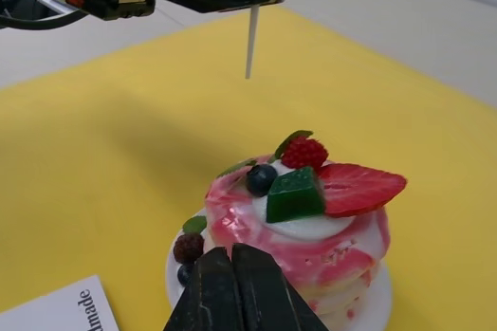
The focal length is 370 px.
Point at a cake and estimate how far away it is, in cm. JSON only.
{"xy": [309, 210], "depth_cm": 14.9}
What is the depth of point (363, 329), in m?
0.183
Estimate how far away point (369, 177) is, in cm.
15.5
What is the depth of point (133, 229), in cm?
25.1
